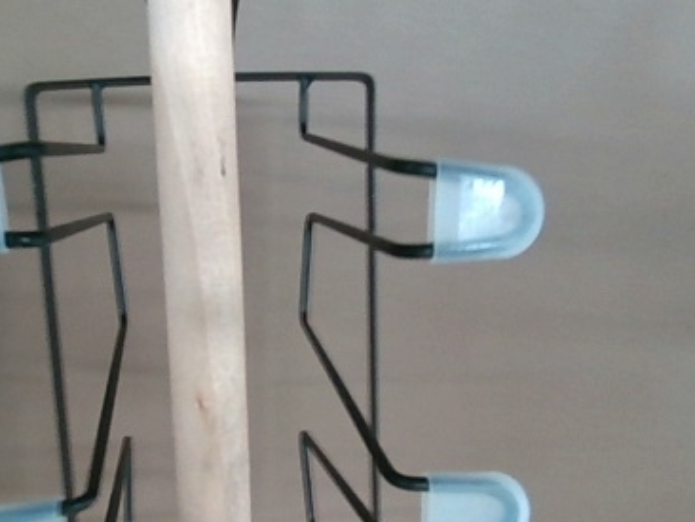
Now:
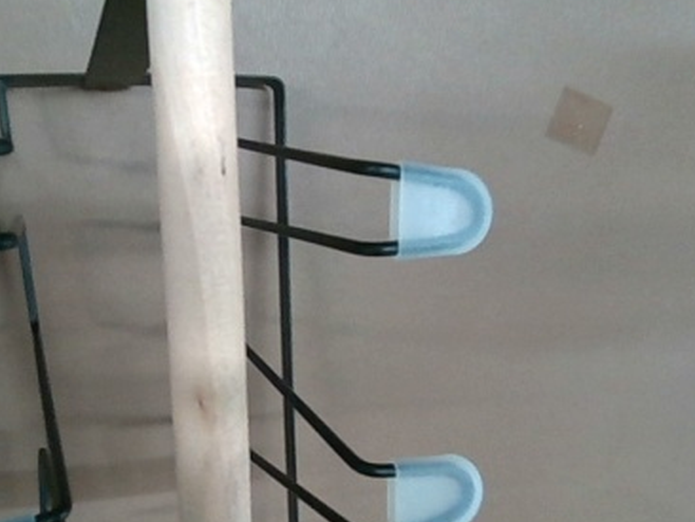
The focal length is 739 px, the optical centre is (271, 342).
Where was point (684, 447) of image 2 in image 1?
out of view
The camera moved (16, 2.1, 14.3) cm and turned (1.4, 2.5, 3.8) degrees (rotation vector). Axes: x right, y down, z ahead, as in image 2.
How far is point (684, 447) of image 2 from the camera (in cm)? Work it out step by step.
Match in image 1: out of view, so can't triangulate
Estimated depth ≈ 41.8 cm
